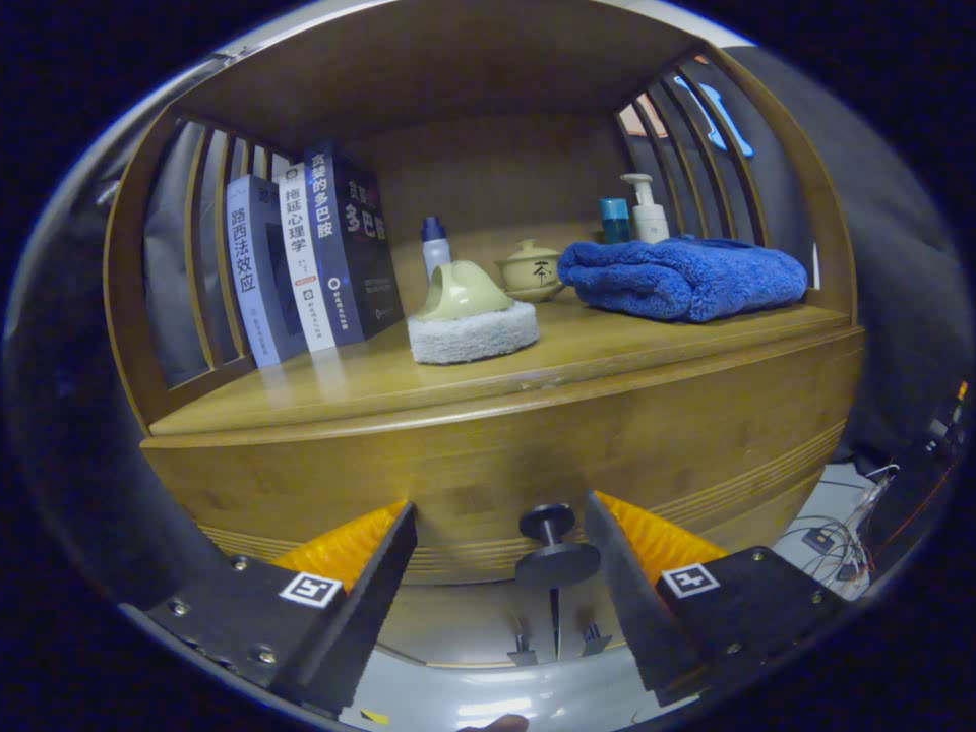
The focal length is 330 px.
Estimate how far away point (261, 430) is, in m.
0.141
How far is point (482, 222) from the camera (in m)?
0.425
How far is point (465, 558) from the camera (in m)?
0.153
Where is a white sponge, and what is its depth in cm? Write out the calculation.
Position in the image: (479, 337)
Opposite edges: (410, 343), (536, 325)
Apparent size = √((536 − 410)² + (343 − 325)²) = 127 px
Physical size ≈ 7.2 cm
Depth = focal length × physical size ÷ apparent size = 330 × 7.2 ÷ 127 = 18.7 cm
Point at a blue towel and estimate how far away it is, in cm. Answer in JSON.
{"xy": [687, 278], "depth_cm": 16.2}
